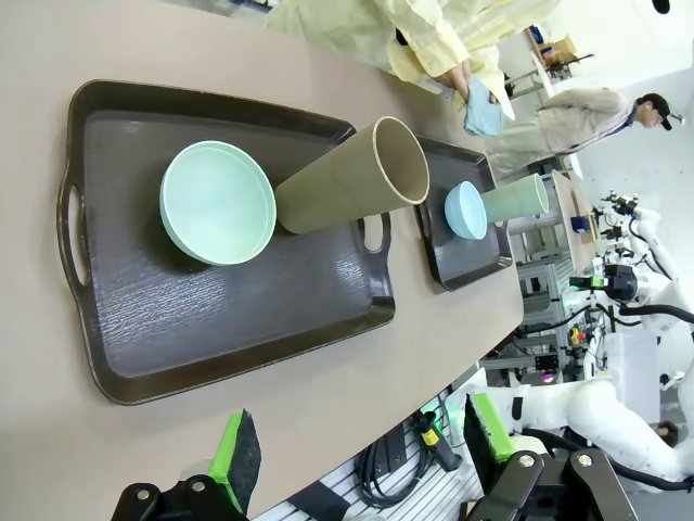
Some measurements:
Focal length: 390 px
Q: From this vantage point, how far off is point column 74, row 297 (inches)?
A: 9.8 in
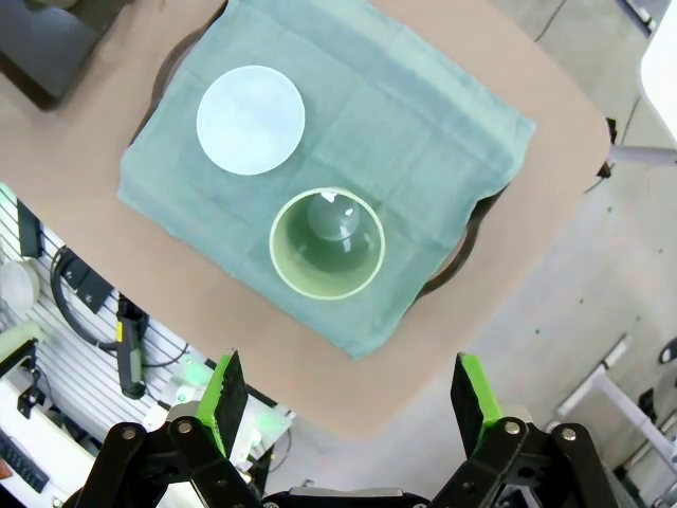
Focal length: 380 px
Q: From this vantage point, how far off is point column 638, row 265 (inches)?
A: 53.4 in
